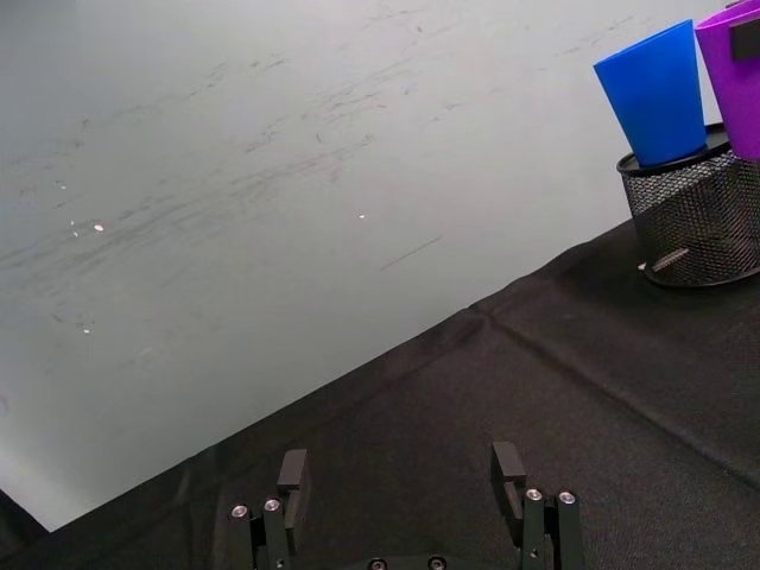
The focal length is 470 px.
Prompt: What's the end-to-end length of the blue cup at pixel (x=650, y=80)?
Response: ~3.3 inches

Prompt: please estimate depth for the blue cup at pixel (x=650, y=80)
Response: ~11.7 inches

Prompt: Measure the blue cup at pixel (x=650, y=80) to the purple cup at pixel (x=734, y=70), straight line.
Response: ~1.7 inches

